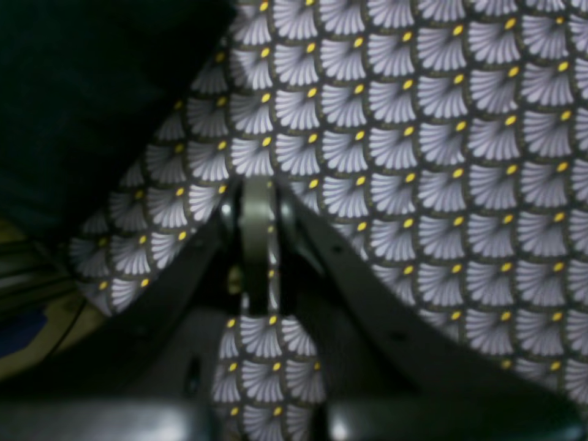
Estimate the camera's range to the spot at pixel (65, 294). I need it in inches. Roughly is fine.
15 in
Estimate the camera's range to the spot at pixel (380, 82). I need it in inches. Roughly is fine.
8 in
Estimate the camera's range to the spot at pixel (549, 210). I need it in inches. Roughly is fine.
8 in
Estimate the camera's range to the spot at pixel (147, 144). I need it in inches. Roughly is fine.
8 in
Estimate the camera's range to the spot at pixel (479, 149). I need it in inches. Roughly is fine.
8 in
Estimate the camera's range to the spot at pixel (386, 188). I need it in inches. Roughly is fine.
8 in
